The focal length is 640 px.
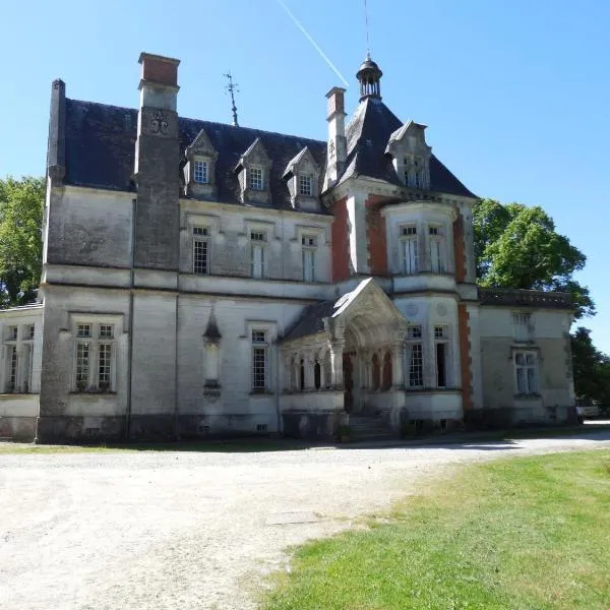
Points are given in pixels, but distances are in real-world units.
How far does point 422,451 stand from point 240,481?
7759 millimetres

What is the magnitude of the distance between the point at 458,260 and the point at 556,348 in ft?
24.7

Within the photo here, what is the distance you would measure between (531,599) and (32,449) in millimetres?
18727

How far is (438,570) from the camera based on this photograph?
250 inches

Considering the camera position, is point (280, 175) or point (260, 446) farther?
point (280, 175)

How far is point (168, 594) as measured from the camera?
5.78m

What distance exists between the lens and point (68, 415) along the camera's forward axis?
951 inches

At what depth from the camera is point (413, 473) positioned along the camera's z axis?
13508 mm

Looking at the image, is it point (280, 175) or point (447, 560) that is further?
point (280, 175)

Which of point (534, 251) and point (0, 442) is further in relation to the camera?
point (534, 251)

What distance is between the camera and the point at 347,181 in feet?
92.7

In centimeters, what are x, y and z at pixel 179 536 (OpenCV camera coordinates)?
(-154, 284, 783)

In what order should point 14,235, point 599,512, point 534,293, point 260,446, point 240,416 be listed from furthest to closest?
point 14,235 > point 534,293 > point 240,416 > point 260,446 > point 599,512

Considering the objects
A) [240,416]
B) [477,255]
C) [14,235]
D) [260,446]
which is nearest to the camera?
[260,446]

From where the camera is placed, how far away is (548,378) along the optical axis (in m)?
32.0

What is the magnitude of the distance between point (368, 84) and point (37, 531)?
30.5 meters

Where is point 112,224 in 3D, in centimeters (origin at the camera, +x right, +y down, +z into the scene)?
(-785, -329, 2598)

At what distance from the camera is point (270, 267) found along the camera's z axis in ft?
94.1

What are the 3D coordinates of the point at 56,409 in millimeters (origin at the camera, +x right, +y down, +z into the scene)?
(-9356, 3922, 24000)

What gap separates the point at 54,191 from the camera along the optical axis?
25.1 meters

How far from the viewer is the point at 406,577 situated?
6.14 metres

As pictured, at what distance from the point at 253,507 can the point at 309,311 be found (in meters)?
18.7

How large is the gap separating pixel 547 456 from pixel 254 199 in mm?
17768
